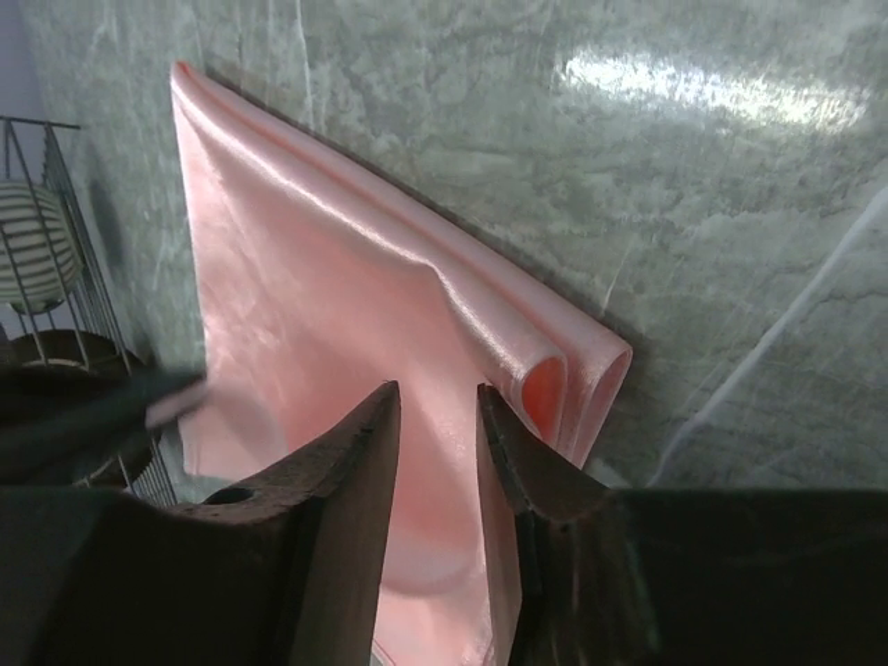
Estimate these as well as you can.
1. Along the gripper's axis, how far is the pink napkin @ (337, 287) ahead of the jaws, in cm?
6.0
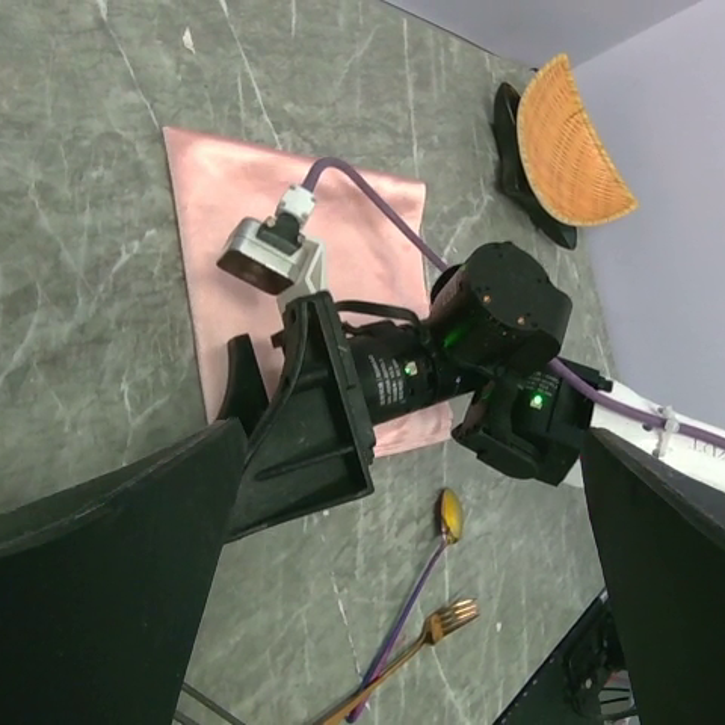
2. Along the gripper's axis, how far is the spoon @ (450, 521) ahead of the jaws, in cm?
15.0
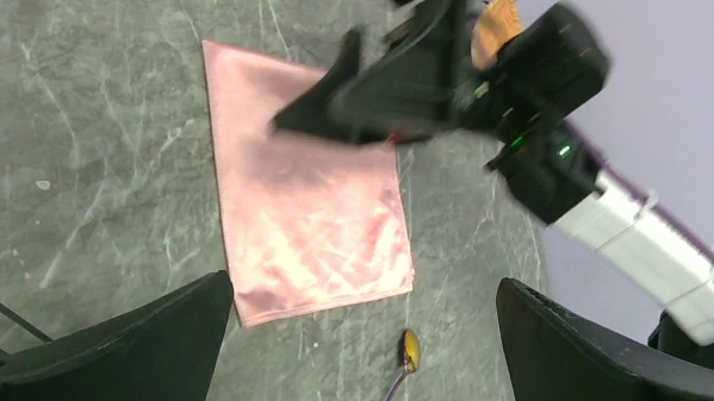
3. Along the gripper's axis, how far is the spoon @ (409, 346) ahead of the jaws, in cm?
15.7
